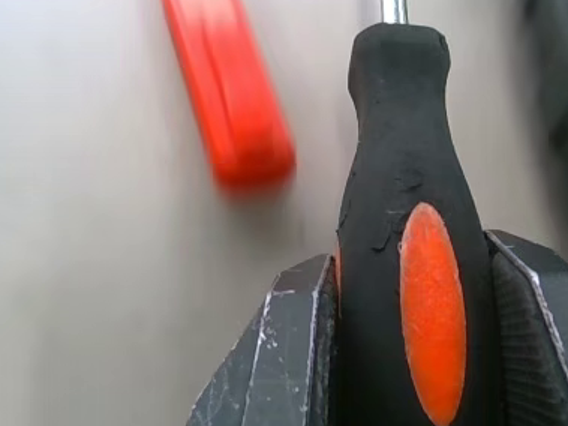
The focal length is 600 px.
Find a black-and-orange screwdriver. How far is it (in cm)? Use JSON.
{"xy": [418, 324], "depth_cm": 7.6}
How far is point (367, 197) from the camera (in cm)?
8.9
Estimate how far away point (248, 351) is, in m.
0.068
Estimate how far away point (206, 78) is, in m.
0.126
